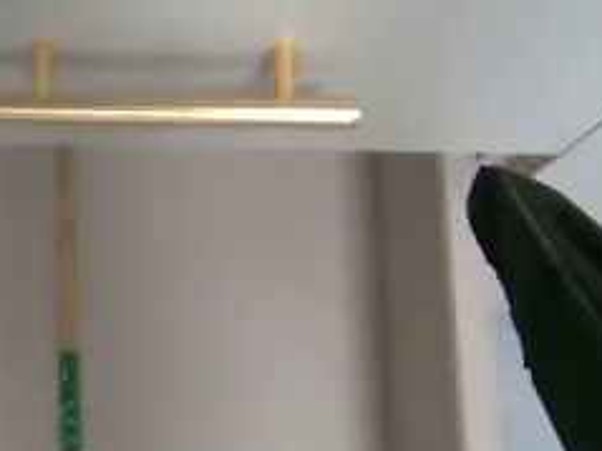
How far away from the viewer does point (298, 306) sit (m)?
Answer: 0.599
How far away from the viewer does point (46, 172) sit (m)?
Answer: 0.581
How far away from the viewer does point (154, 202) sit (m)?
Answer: 0.592
